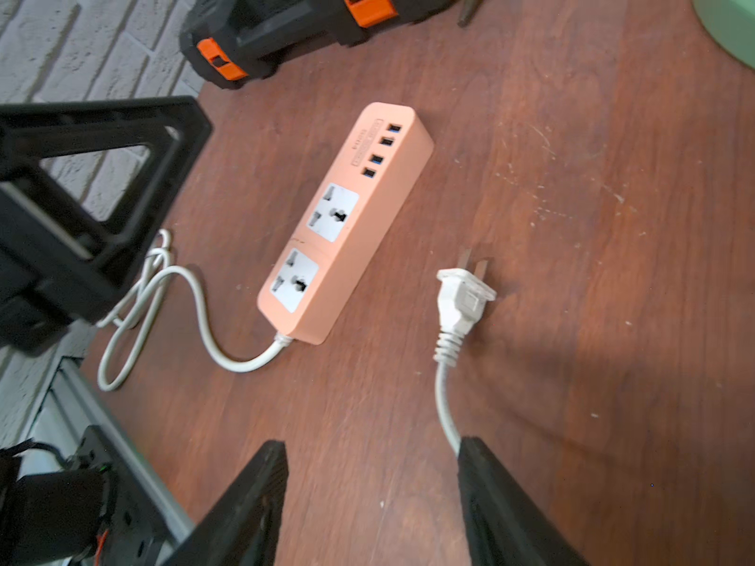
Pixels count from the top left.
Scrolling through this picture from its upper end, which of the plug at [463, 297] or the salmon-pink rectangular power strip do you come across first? the salmon-pink rectangular power strip
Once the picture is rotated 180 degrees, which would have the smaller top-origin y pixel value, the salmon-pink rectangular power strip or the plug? the plug
